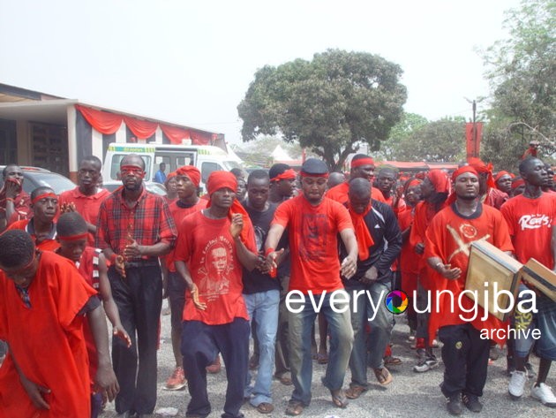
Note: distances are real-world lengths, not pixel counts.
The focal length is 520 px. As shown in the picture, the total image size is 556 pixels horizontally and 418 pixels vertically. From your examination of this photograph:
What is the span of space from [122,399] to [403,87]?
92.9ft

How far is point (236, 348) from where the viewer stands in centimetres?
377

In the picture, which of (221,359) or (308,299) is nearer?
(308,299)

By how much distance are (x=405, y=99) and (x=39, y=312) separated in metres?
28.7

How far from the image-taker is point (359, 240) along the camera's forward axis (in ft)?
14.9

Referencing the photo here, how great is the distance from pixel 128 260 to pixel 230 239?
0.80 metres

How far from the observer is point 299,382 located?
4168mm

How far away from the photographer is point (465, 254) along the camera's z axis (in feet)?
13.6

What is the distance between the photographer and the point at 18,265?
253cm

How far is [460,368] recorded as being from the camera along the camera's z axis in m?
4.18

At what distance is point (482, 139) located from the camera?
21281 mm

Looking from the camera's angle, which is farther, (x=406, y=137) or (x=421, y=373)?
(x=406, y=137)

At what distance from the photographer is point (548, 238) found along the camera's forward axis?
4.54 metres

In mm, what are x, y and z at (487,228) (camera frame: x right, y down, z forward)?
(1701, 158, 4184)

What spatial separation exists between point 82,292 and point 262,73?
3153cm

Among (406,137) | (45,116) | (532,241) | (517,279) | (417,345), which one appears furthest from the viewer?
(406,137)

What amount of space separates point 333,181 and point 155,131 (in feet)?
49.9

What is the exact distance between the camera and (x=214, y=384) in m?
4.79

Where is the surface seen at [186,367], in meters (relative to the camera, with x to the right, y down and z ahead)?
(-0.66, 1.13, 3.70)

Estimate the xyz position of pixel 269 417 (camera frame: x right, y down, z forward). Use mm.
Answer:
(-67, 1665, 4121)

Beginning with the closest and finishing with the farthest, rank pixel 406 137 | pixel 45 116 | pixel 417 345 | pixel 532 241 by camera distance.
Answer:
pixel 532 241 < pixel 417 345 < pixel 45 116 < pixel 406 137

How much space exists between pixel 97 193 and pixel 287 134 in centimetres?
2477
